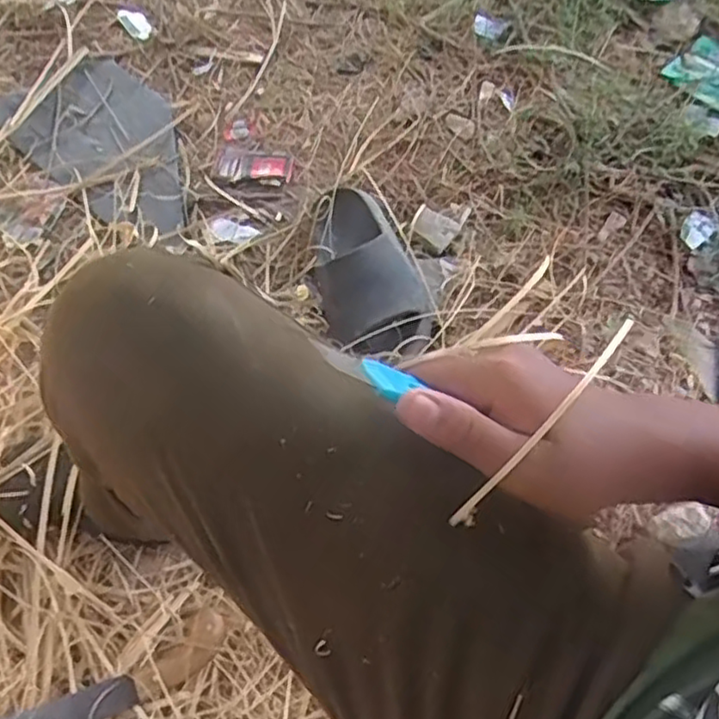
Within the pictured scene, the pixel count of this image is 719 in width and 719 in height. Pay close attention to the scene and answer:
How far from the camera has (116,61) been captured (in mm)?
1003

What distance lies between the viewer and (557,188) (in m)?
0.900

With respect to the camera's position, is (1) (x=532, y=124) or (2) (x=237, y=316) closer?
(2) (x=237, y=316)

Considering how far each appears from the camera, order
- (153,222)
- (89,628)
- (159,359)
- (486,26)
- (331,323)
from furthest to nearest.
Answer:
(486,26) → (153,222) → (331,323) → (89,628) → (159,359)

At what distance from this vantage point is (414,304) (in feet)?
2.572

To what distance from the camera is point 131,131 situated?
955 mm

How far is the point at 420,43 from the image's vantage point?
101.3 cm

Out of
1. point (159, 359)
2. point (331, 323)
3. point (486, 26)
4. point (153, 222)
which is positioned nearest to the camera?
point (159, 359)

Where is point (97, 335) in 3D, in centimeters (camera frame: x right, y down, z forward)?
(-12.2, -1.1, 31.9)

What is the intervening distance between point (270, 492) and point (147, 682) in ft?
1.337

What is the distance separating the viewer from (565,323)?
83.1cm

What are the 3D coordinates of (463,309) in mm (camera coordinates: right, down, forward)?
(127, -61, 830)

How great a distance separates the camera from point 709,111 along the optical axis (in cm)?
93.4

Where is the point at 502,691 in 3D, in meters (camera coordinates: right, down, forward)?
(0.071, 0.166, 0.341)

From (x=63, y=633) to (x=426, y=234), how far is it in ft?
1.957

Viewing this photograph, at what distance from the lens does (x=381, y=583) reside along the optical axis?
1.084ft

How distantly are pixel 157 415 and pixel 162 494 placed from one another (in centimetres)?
4.2

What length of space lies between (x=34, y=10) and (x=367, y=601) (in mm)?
1068

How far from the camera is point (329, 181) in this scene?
932 millimetres

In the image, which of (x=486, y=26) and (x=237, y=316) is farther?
(x=486, y=26)

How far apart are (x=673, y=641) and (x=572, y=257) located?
598mm

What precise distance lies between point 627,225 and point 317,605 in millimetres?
727
